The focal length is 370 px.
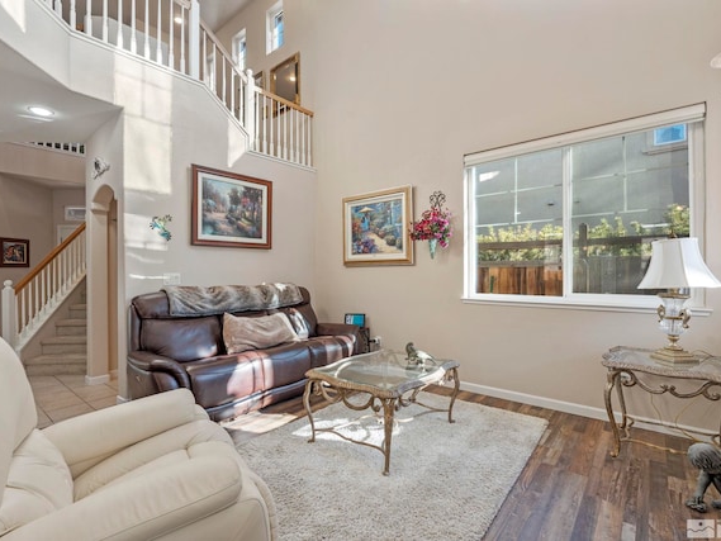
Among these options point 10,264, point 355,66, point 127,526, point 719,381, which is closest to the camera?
point 127,526

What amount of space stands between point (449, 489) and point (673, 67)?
10.4ft

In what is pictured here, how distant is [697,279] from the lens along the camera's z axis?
213 centimetres

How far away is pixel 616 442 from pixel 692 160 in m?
2.00

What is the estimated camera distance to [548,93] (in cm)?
314

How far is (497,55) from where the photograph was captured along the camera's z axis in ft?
11.2

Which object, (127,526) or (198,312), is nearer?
(127,526)

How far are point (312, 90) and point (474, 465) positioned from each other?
4.88 meters

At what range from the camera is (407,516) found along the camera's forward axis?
5.78 ft

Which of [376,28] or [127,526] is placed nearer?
[127,526]

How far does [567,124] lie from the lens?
3.05 metres

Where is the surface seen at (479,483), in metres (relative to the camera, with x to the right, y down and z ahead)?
(0.65, 1.16, 2.02)

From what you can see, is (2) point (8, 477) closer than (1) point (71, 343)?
Yes

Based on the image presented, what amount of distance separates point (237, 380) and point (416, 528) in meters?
1.74

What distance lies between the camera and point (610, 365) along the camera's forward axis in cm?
230

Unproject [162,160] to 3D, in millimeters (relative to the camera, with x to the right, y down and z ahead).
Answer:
(-1865, -1041, 3488)

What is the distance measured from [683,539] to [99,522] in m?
2.25

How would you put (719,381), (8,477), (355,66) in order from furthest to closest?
(355,66) → (719,381) → (8,477)

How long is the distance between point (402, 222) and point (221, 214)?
1939mm

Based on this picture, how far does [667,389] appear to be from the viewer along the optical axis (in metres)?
2.27

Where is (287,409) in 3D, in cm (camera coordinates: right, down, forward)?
(-62, 118, 313)

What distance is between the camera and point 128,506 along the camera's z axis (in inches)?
35.0

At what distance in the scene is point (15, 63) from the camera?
2.49 meters
